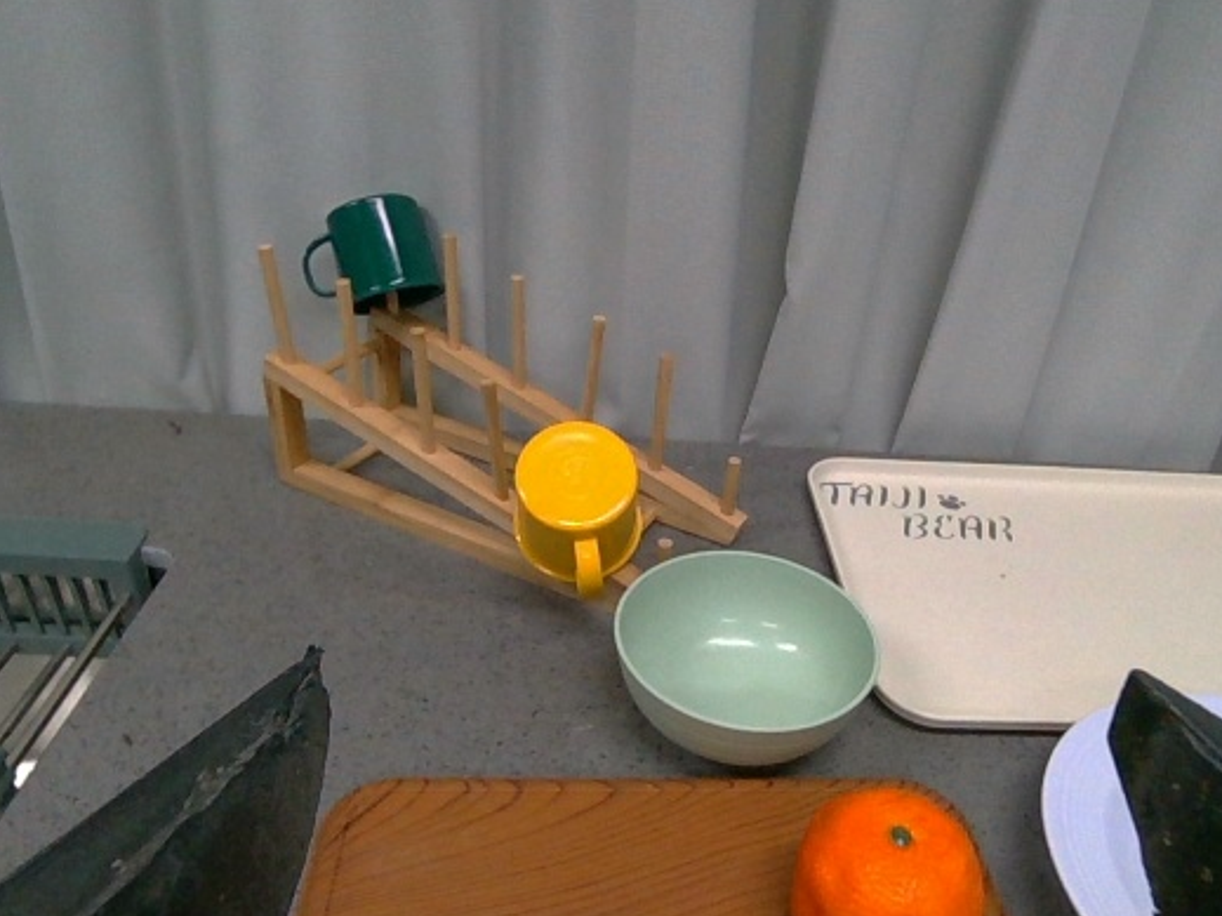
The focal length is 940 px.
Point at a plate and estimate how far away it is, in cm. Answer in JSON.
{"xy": [1079, 757], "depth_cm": 46.5}
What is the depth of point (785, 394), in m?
0.74
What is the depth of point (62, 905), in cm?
6.4
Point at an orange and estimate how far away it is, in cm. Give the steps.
Location: (891, 881)
Endpoints: (792, 892), (985, 892)
Size in the image = 985 - 792 = 193 px
Physical size: about 7.2 cm
Depth = focal length * physical size / size in the image = 940 * 7.2 / 193 = 35.1 cm
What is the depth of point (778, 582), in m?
0.54
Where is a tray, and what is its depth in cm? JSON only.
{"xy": [1015, 587], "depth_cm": 63.1}
